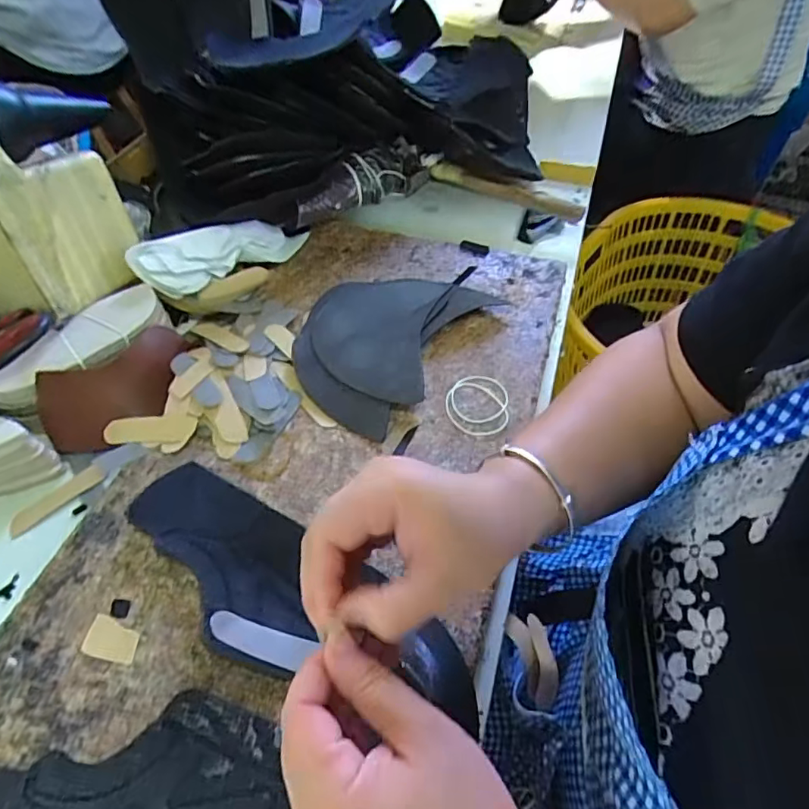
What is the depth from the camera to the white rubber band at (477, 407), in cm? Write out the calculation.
Edges: (444, 406), (509, 406)
Actual size across the line of sight ≈ 5.4 cm
Size in pixels = 509 − 444 = 65 px
Focal length ≈ 550 px
Distance = focal length × actual size ÷ size in pixels = 550 × 5.4 ÷ 65 = 45.7 cm
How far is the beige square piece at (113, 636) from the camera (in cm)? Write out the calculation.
Edges: (86, 633), (136, 649)
Actual size across the line of sight ≈ 3.3 cm
Size in pixels = √((136 − 86)² + (649 − 633)²) = 52 px
Distance = focal length × actual size ÷ size in pixels = 550 × 3.3 ÷ 52 = 34.9 cm
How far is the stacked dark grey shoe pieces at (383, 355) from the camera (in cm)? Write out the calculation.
Edges: (472, 268), (339, 425)
Actual size across the line of sight ≈ 18.8 cm
Size in pixels = √((472 − 339)² + (425 − 268)²) = 206 px
Distance = focal length × actual size ÷ size in pixels = 550 × 18.8 ÷ 206 = 50.2 cm
